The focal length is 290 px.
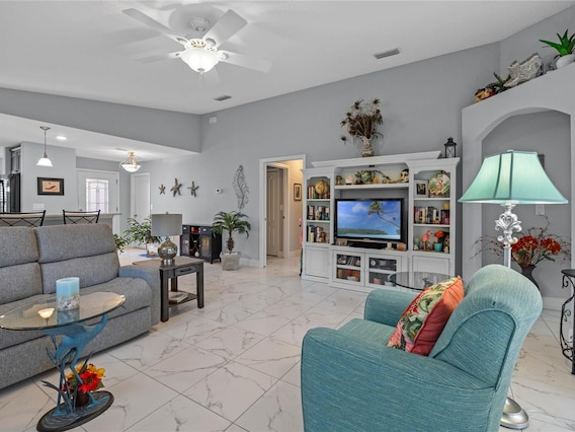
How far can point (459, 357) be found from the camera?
108cm

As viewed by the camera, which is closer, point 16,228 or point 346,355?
point 346,355

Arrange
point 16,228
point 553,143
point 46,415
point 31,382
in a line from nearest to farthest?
point 46,415
point 31,382
point 16,228
point 553,143

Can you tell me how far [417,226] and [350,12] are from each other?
8.90 feet

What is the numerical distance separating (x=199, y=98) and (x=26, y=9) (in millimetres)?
3010

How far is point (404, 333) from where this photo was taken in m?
1.37

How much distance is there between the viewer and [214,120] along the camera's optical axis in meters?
6.68

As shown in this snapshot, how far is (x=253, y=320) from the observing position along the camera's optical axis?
321 centimetres

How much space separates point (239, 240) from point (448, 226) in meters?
4.10

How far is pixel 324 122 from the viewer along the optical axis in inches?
200

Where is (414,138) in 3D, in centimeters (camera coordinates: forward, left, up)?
(423, -187, 114)

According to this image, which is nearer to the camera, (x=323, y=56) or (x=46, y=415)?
(x=46, y=415)

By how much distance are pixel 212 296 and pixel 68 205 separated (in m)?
4.67

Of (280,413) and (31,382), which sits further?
(31,382)

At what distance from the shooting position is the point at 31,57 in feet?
11.6

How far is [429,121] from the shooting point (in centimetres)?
411

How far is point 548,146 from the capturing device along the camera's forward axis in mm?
3307

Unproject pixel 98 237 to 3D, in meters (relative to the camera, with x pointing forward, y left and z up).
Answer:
(3.14, 1.95, -0.22)

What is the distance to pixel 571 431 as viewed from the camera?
5.21 ft

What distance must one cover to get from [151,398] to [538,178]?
2679mm

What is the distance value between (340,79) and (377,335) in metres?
4.29

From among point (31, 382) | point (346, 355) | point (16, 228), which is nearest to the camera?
point (346, 355)

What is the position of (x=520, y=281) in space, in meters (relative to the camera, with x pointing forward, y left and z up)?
(1.18, -0.98, -0.27)
